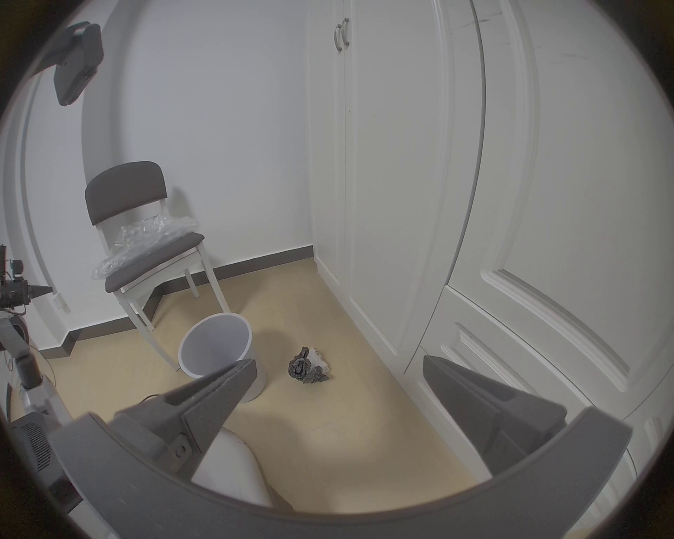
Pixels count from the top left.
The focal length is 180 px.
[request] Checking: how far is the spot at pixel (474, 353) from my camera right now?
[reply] ~0.256 meters
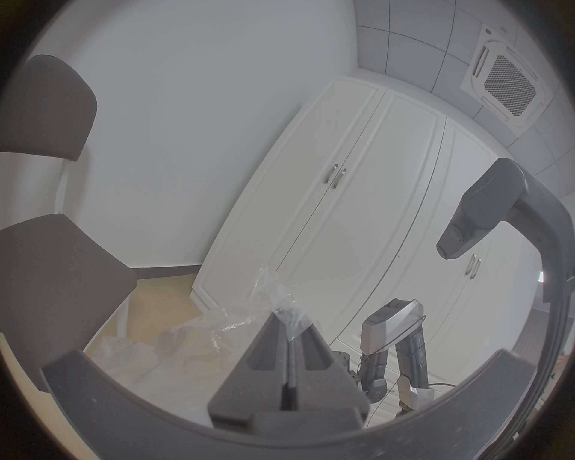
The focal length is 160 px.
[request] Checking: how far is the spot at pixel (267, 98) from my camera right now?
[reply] ~0.760 meters
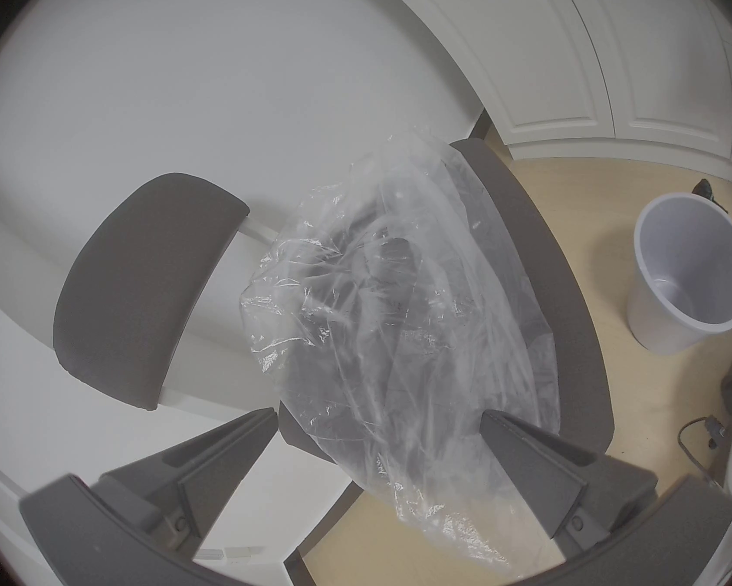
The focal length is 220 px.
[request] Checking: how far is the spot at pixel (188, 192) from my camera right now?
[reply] ~0.317 meters
